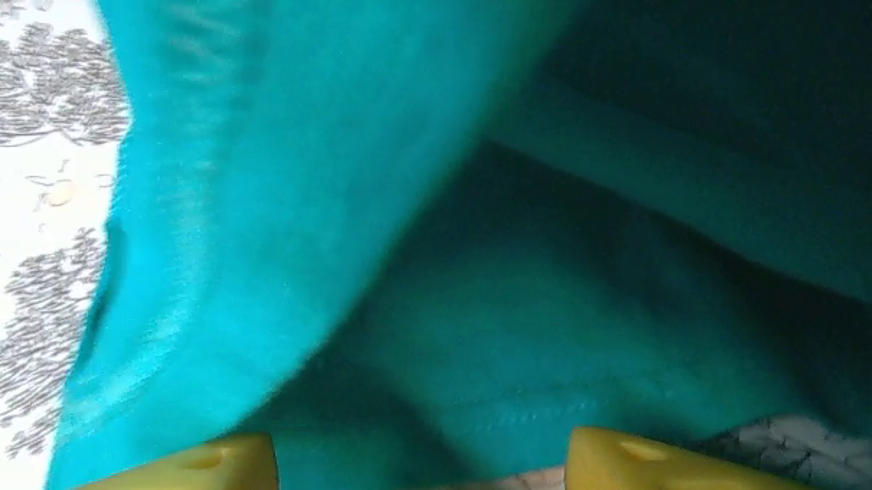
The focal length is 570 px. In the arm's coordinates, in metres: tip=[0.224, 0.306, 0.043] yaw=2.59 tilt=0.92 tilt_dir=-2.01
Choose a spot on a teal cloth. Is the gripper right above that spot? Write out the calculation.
Teal cloth: pixel (466, 278)
Spot straight below the gripper: (438, 470)
Offset right in the image ≈ 0.009 m
Offset up in the image ≈ 0.039 m
Image right, in the arm's axes = (cos(yaw), sin(yaw)) = (cos(2.59), sin(2.59)) = (-0.852, 0.524)
Image up, in the arm's axes = (-sin(yaw), cos(yaw)) = (-0.524, -0.852)
Move = offset right · image right + offset up · image up = 0.009 · (-0.852, 0.524) + 0.039 · (-0.524, -0.852) = (-0.028, -0.029) m
Goal = tip + move = (0.224, 0.306) + (-0.028, -0.029) = (0.196, 0.277) m
Length of the move = √((-0.028)² + (-0.029)²) = 0.040 m
Lined up (within 0.02 m)? 0.040 ≥ 0.02, so no
